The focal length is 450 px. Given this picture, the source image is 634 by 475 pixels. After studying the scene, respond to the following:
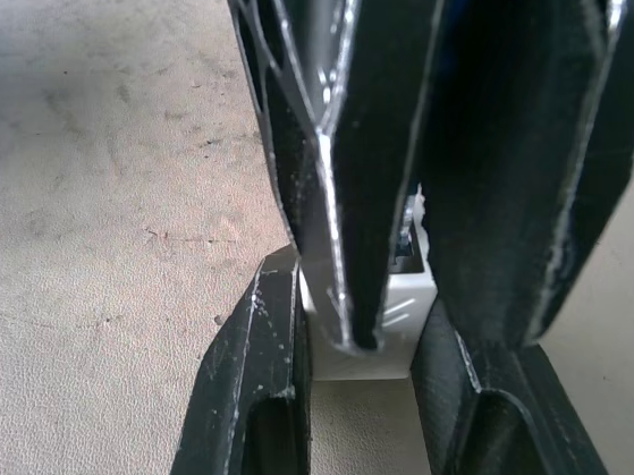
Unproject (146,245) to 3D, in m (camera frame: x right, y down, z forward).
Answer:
(-0.040, 0.002, 0.104)

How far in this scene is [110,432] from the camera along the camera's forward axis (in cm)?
8.2

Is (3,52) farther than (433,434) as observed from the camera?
Yes

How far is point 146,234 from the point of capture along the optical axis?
10.6 cm

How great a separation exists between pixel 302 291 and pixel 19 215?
0.254 ft

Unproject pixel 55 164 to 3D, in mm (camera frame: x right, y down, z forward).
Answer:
(-68, -19, 114)

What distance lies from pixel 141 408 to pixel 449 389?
0.189 feet

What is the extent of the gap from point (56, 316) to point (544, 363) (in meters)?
0.092

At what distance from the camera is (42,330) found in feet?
0.300

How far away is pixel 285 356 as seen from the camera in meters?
0.061

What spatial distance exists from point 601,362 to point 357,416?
5.6 centimetres

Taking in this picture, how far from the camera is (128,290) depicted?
97mm

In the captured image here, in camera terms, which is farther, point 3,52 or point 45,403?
point 3,52

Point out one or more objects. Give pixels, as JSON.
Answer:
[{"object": "white coupler", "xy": [387, 317]}]

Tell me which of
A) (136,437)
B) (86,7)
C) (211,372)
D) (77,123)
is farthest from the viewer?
(86,7)

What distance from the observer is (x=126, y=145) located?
120mm

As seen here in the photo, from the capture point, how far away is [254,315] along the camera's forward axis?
0.219ft

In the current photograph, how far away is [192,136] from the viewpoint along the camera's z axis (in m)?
0.123
